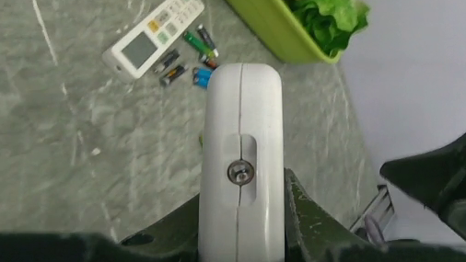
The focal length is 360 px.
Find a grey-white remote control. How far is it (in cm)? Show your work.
Location: (155, 31)
Edges: (143, 19), (168, 47)
Span in the image = √((168 - 143)² + (47 - 19)²) = 38 px
Real span ≈ 3.5 cm
Depth = focal length × real span / span in the image = 360 × 3.5 / 38 = 33.2 cm
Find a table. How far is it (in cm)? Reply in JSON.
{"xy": [55, 148], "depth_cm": 27.7}
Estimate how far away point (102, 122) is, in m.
0.313
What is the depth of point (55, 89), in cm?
28.6
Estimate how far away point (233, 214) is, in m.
0.070
